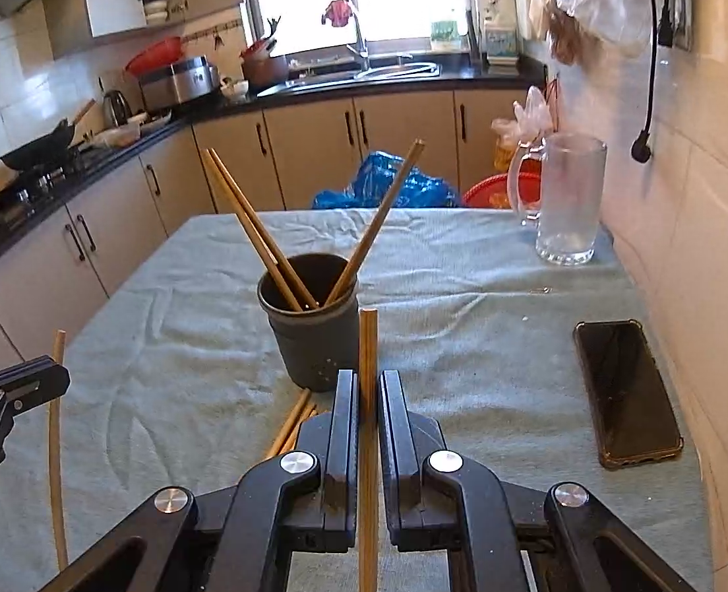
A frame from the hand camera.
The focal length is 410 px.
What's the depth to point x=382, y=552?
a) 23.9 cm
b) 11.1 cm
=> a
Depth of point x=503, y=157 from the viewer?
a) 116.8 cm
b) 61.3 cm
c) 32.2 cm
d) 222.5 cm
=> a
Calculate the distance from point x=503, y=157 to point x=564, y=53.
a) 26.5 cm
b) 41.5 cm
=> b
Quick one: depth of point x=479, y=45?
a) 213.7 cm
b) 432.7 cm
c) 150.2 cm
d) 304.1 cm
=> c
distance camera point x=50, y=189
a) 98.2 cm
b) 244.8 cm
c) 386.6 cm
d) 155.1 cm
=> a
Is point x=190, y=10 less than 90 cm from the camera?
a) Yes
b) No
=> b
